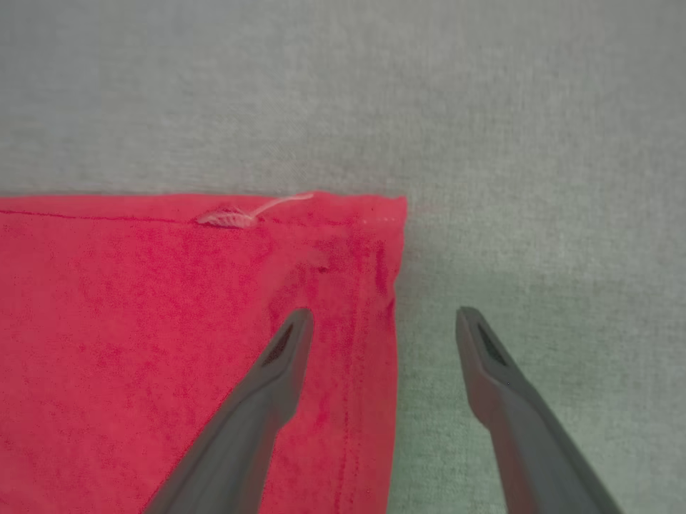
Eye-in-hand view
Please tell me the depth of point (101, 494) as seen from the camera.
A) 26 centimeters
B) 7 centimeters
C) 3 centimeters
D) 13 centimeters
D)
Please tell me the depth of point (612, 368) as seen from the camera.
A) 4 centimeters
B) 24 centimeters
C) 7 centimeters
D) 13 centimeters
D)
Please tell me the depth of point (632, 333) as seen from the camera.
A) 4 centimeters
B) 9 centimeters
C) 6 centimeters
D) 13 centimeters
D)
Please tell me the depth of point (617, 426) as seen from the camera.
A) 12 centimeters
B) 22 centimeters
A)
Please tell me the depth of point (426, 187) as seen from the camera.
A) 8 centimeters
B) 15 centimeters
B)
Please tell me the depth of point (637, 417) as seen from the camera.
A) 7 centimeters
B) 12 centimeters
B)
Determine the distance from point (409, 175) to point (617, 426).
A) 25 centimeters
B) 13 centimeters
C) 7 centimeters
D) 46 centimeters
B)
